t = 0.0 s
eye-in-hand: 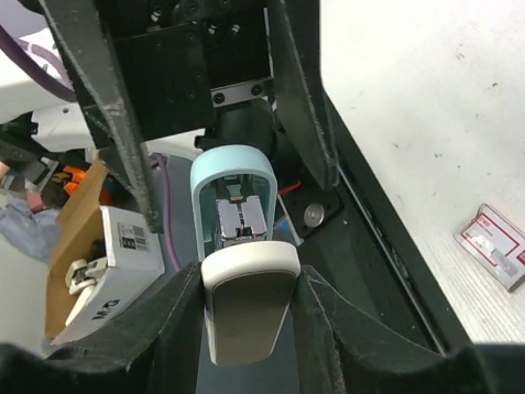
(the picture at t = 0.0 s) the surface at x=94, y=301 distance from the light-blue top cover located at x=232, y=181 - 650 mm.
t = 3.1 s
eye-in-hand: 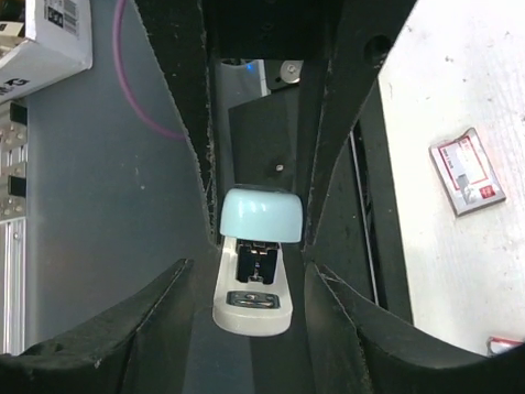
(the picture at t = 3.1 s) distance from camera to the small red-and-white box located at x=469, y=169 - 369 mm.
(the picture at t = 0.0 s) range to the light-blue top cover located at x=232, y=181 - 146 mm.
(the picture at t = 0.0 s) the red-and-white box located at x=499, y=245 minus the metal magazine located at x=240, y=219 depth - 217 mm.
